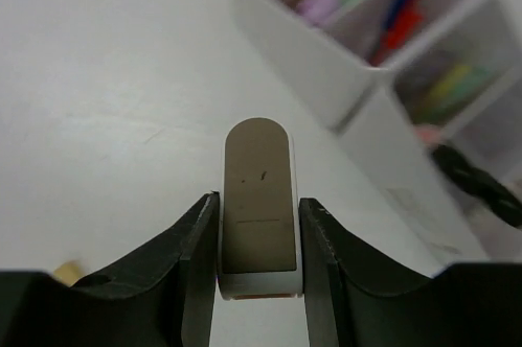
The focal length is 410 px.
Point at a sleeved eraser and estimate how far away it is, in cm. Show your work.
Position in the image: (259, 175)
Edges: (252, 118), (261, 296)
Size in the image = √((261 - 252)² + (296 - 118)²) = 178 px
True size ≈ 6.3 cm
Depth = focal length · true size / size in the image = 410 · 6.3 / 178 = 14.5 cm
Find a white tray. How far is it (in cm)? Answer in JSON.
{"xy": [294, 18], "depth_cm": 26.5}
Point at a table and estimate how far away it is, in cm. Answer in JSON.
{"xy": [86, 87], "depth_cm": 35.7}
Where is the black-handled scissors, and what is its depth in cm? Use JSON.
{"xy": [477, 184], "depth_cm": 22.0}
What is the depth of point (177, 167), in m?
0.344
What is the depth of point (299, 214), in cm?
14.1
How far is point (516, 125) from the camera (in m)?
0.293
